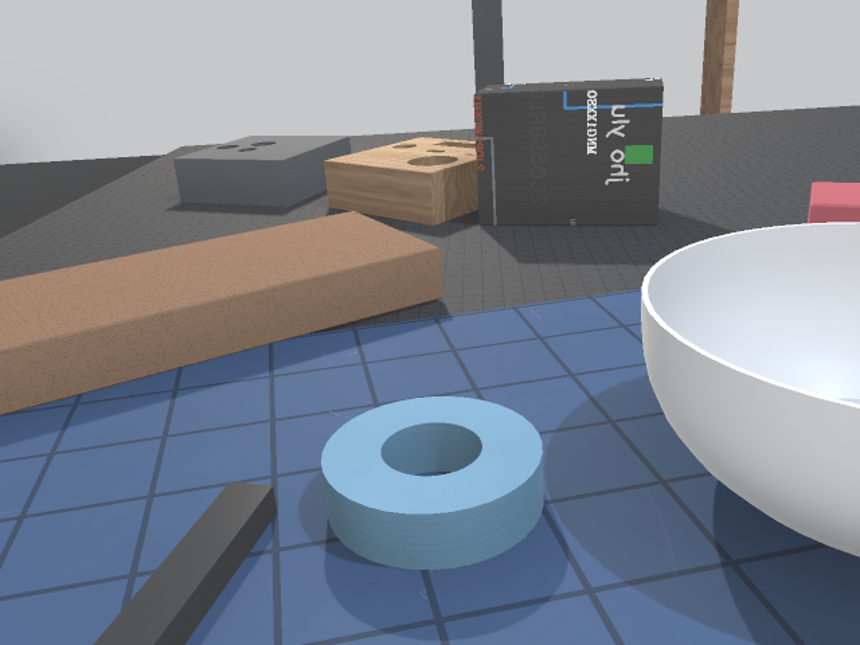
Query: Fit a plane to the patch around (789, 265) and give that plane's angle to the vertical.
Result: 6°
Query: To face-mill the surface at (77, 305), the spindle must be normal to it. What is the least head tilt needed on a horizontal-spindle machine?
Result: 90°
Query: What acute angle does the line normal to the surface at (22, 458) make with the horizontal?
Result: 90°
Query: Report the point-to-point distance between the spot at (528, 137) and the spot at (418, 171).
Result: 8 centimeters
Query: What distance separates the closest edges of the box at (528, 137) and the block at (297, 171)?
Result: 17 centimeters
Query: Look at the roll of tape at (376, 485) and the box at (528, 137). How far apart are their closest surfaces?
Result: 30 centimeters
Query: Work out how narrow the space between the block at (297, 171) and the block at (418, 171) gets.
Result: 4 centimeters
